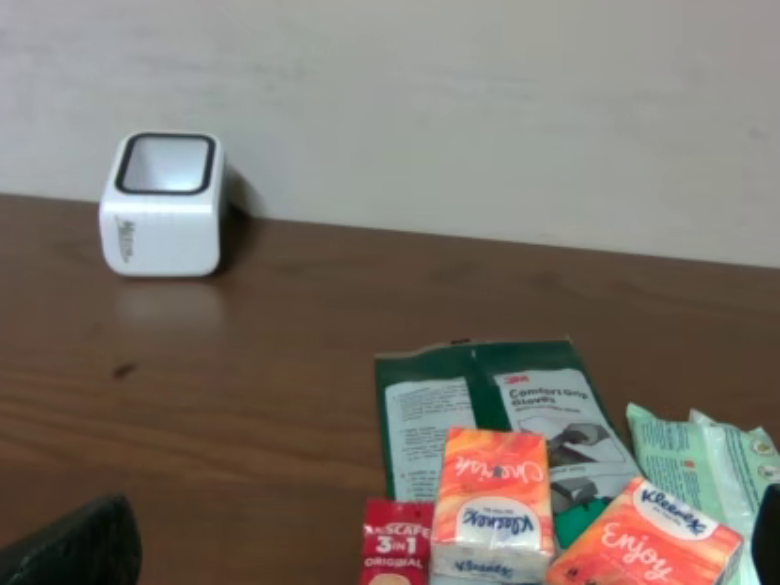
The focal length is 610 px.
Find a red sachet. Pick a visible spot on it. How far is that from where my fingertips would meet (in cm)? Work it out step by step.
Where the fingertips would meet: pixel (434, 544), depth ≈ 9.5 cm
Red sachet: pixel (393, 584), depth ≈ 25.6 cm
Ahead = object depth − fingertip depth = 25.6 − 9.5 = 16.1 cm
Right of the fingertips ≈ -1.8 cm
Down from the fingertips ≈ 7.6 cm
Straight-line distance = √(ahead² + right² + down²) = √(16.1² + (-1.8)² + 7.6²) = 17.9 cm
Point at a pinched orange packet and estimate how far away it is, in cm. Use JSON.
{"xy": [636, 578], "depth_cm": 23.7}
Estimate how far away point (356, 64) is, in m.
0.543
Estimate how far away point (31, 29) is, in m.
0.539
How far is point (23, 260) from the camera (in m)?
0.497
